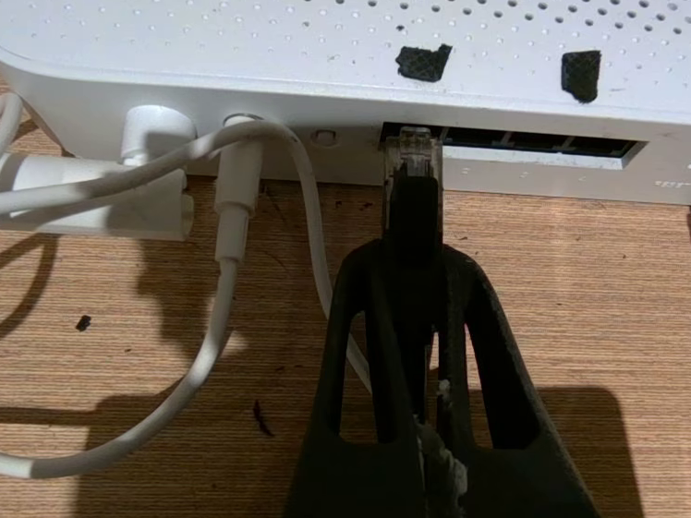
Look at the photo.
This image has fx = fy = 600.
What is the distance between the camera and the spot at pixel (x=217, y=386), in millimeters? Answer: 124 mm
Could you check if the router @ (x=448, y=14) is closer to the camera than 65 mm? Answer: Nope
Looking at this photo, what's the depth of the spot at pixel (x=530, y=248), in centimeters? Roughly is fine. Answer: 14 cm
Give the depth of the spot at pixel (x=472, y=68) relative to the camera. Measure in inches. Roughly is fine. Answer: 4 in
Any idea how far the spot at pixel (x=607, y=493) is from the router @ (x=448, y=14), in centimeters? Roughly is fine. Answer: 10 cm
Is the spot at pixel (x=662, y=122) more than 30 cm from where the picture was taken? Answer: Nope
